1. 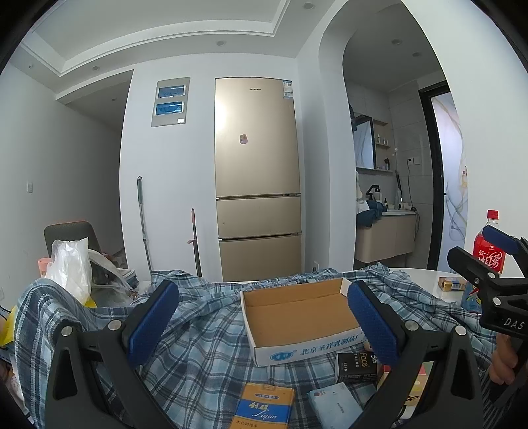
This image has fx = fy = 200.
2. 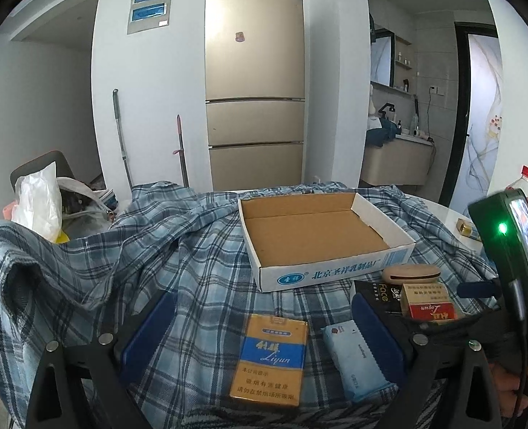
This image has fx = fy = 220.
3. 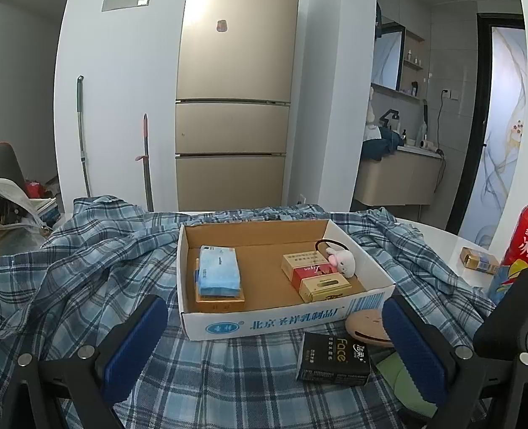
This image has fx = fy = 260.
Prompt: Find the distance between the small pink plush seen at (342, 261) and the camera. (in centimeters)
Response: Around 32.7 cm.

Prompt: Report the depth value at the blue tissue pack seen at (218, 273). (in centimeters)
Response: Around 25.9 cm.

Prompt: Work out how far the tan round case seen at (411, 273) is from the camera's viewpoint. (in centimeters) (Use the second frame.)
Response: Around 21.2 cm.

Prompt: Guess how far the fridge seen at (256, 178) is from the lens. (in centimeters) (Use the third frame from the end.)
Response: Around 119.5 cm.

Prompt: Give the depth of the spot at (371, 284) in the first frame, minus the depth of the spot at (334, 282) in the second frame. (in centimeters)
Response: 16.4 cm.

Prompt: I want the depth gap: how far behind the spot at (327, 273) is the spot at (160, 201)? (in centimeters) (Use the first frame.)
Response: Around 98.4 cm.

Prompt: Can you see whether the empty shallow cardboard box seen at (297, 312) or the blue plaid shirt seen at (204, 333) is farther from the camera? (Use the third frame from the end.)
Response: The empty shallow cardboard box.

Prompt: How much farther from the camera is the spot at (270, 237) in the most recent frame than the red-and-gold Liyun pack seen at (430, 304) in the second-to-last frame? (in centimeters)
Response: 24.5 cm.

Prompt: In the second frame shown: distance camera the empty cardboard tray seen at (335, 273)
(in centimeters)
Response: Around 25.4 cm.

